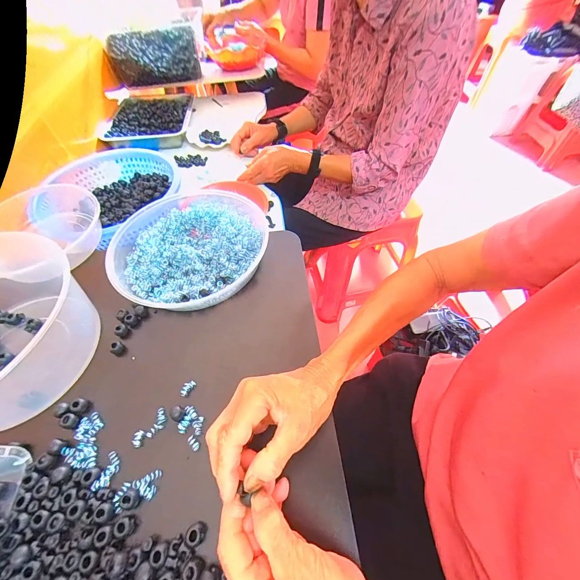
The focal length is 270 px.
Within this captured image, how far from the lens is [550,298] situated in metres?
0.229

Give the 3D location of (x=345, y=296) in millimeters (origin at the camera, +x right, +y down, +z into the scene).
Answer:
(221, 28, 1087)

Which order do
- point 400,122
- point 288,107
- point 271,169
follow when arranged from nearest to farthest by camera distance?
point 400,122 < point 271,169 < point 288,107

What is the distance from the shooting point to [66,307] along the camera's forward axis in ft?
1.183

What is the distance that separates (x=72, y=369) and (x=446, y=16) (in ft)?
2.494

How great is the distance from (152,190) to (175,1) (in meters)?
1.589

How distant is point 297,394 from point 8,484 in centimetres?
29.2

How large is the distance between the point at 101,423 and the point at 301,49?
1.324 meters

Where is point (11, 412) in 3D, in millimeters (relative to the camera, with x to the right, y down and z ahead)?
(-308, 136, 301)

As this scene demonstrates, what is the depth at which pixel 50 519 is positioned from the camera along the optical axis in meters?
0.243

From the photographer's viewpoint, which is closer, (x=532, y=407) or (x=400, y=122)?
(x=532, y=407)

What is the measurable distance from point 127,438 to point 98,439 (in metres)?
0.029

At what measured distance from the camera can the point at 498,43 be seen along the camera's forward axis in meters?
1.815

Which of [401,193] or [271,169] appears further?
[401,193]

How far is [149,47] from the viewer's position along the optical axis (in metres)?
0.948

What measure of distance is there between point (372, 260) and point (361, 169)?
2.810 ft

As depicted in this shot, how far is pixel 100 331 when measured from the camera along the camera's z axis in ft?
1.220

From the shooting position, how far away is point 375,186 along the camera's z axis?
0.669m

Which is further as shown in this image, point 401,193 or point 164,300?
point 401,193

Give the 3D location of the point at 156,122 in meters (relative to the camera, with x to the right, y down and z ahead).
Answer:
(-0.431, -0.540, 0.877)

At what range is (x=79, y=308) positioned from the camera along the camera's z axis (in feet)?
1.204

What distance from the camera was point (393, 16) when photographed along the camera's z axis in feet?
1.558

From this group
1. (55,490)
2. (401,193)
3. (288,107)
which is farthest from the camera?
(288,107)
